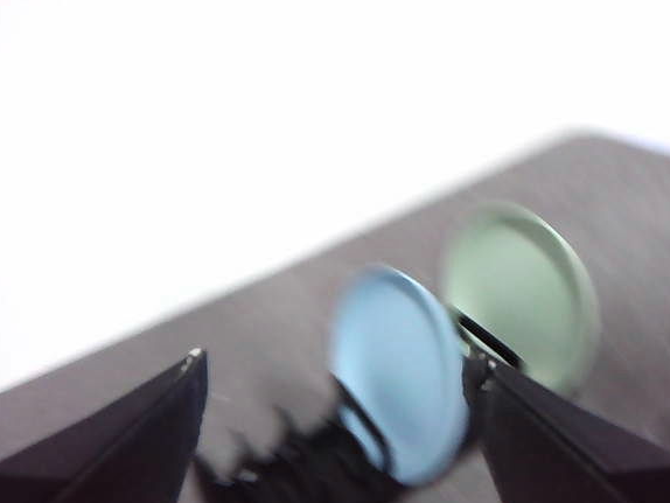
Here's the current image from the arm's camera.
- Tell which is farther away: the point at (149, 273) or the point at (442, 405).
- the point at (149, 273)
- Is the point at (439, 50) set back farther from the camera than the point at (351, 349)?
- Yes.
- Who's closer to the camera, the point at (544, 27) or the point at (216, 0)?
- the point at (216, 0)
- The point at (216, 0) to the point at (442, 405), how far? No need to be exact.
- 602 mm or so.
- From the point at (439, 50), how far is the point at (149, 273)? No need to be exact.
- I'd say 611 mm.
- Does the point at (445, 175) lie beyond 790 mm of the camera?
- Yes.
